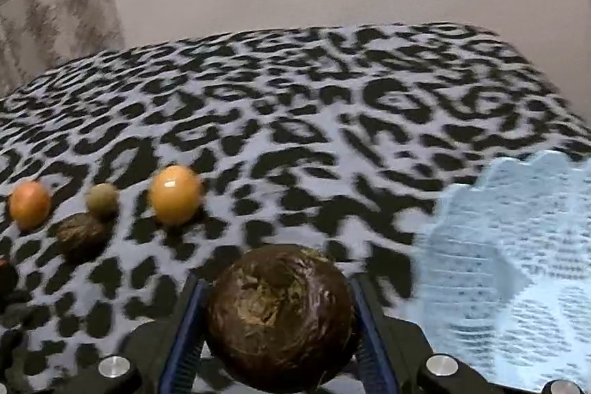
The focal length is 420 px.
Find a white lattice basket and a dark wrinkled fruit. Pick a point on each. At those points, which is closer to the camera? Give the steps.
White lattice basket: at (531, 260), depth ≈ 22.0 cm
Dark wrinkled fruit: at (280, 309), depth ≈ 9.9 cm
Depths: 9.9 < 22.0
Answer: dark wrinkled fruit
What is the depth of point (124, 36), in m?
1.346
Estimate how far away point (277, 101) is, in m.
0.411
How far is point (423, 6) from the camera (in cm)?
109.3
